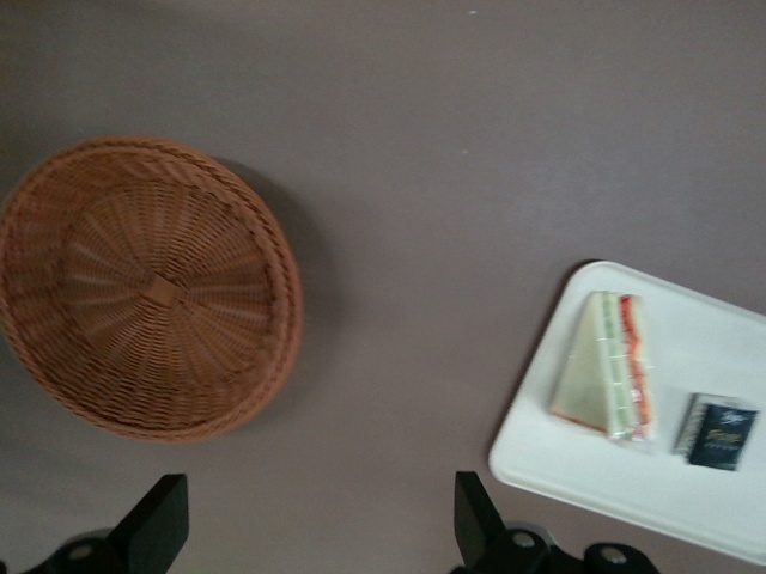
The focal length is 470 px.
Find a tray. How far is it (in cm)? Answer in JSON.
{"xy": [705, 477], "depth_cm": 51.2}
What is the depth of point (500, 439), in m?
0.507
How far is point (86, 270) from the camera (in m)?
0.465
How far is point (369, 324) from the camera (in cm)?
48.4
